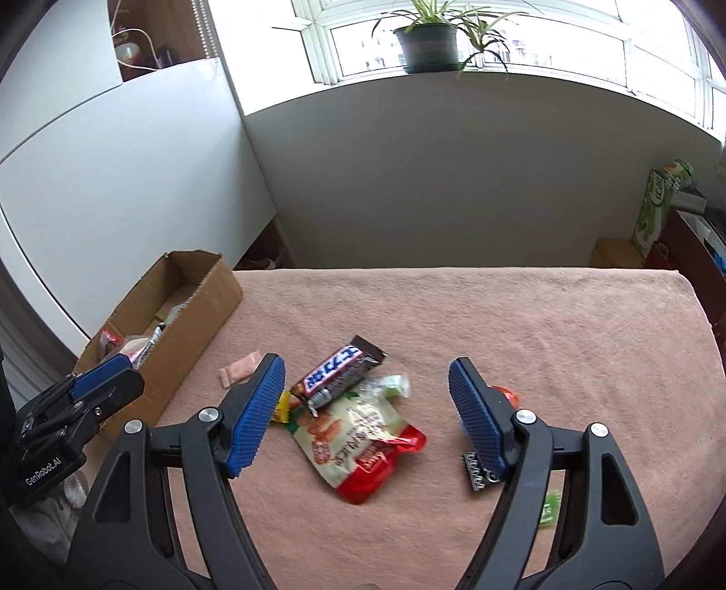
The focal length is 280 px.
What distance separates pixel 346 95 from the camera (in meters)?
0.52

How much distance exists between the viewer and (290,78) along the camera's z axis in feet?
2.84

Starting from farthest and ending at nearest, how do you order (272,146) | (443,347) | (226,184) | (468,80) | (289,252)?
(289,252) → (272,146) → (226,184) → (468,80) → (443,347)

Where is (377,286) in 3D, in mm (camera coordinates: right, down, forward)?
(13, 0, 289)

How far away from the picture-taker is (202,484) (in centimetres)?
4.5

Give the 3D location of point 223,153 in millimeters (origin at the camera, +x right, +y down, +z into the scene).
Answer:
(-341, -323, 560)

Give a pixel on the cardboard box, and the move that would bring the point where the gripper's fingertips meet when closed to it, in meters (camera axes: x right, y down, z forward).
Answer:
(181, 318), offset (-0.184, -0.005, 0.106)

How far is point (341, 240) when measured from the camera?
81.8 centimetres

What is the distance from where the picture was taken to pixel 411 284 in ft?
0.92

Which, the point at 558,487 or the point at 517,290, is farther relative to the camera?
the point at 517,290

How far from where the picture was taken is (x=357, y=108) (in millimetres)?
541

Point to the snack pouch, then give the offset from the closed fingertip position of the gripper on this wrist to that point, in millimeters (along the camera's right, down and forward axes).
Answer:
(358, 440), offset (-5, 65, 36)

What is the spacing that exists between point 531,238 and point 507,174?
201 millimetres

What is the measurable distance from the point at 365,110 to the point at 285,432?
2.046 feet

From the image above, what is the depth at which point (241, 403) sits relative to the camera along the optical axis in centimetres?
7.9

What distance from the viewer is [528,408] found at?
164 millimetres

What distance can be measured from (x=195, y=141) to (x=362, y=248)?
54.9cm

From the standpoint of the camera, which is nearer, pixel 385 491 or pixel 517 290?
pixel 385 491

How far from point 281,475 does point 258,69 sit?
0.93 m
